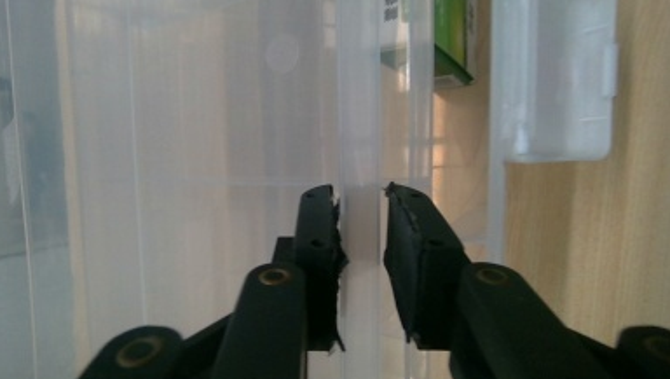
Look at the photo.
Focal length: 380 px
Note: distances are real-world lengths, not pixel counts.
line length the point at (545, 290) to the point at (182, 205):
21.5 cm
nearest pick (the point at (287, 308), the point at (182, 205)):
the point at (287, 308)
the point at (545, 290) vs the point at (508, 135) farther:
the point at (545, 290)
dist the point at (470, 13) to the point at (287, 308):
19.5 cm
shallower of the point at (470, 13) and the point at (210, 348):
the point at (210, 348)
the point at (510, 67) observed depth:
12.8 cm
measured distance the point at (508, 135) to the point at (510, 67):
2.3 cm
